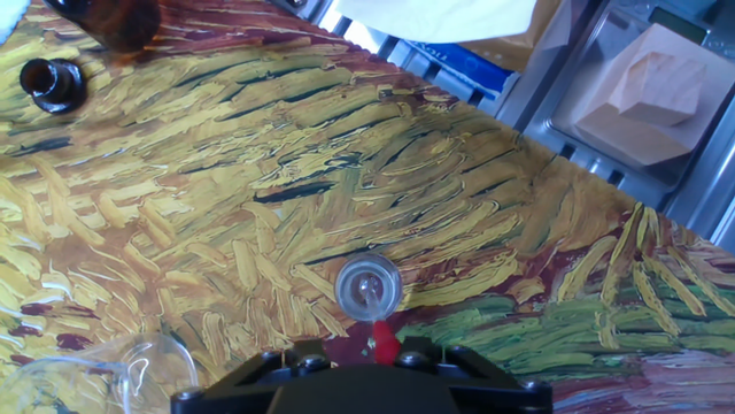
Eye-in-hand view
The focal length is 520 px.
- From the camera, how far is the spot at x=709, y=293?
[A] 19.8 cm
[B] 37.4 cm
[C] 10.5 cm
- B
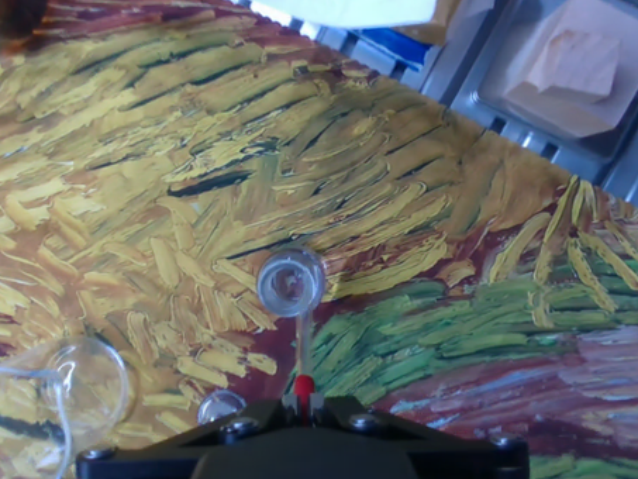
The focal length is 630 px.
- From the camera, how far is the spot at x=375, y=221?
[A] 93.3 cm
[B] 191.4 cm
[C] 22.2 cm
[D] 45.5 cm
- D
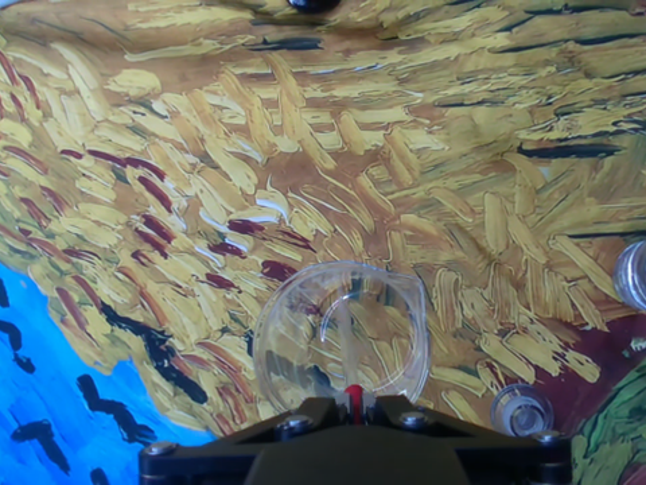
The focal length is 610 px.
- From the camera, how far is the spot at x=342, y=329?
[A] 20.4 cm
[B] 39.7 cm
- B
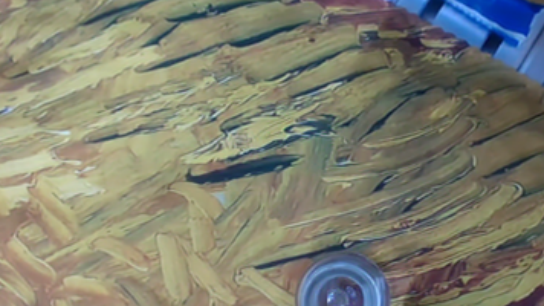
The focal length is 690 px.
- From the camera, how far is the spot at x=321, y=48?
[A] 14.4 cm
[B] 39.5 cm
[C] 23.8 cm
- B
